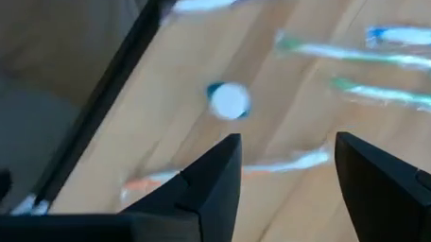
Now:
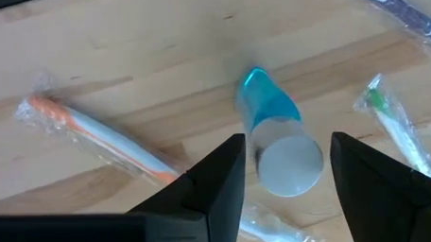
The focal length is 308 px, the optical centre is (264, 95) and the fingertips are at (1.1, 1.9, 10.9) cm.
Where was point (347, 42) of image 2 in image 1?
[247, 30]
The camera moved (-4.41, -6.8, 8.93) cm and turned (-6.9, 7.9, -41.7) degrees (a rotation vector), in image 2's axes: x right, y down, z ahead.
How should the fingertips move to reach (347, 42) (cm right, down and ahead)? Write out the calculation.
In image 1: (247, 30)
Lens distortion: small
Corrected for the turn = (247, 30) rotated by (6.9, -7.9, 41.7) degrees = (269, -17)
Disparity in x = 269 − 347 = -78 px
Pixels from centre = 269 − 264 = 5 px
Depth = (focal length × move right − pixels from centre × move ahead) / disparity = (308 × (-4.41) − 5 × 8.93) / (-78) = (-1358.28 − 44.65) / (-78) = -1402.93 / (-78) = 18.0 cm
Right of the camera = (x − centre x) × depth / focal length = (347 − 264) × 18.0 / 308 = 4.9 cm
Down from the camera = (y − centre y) × depth / focal length = (42 − 95) × 18.0 / 308 = -3.1 cm
Offset = (right, down, depth) − fingertips = (4.9, -3.1, 18.0) − (1.1, 1.9, 10.9) = (3.8, -5.0, 7.1) cm
Between the fingers? no
